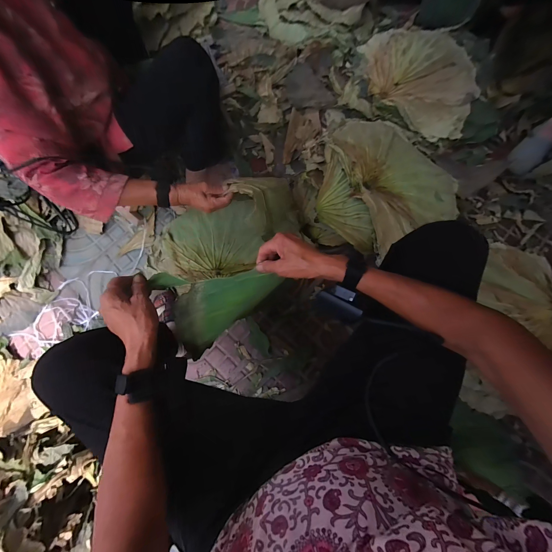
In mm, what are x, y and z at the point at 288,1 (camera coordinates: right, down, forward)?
(56, -1218, 1112)

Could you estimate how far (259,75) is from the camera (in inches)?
42.44

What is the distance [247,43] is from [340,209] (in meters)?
0.996

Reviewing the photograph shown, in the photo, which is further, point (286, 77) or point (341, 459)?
point (286, 77)

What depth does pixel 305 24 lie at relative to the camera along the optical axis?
1078mm

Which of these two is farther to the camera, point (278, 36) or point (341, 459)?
point (278, 36)

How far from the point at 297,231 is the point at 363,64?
2.758ft

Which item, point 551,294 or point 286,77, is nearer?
point 551,294

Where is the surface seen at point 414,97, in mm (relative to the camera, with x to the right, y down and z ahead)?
(516, -668, 936)

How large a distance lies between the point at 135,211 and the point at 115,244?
142 mm

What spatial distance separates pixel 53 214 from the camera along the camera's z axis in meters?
0.885

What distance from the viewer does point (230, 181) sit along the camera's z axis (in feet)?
2.007

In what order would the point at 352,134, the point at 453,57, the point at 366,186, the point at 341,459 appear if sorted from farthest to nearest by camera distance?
the point at 453,57, the point at 352,134, the point at 366,186, the point at 341,459

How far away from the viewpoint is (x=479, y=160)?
961 millimetres

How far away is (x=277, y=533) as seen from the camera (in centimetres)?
26.3

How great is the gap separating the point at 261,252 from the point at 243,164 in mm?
630

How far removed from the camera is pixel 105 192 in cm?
50.0

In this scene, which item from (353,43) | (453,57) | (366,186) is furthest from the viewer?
(353,43)

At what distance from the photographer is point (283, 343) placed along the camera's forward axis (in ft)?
2.630

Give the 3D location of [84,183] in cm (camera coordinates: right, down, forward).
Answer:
(-36.6, -17.7, 48.0)

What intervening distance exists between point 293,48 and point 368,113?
1.561 feet

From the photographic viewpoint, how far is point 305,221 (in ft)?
2.843

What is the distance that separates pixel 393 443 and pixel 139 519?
1.076ft
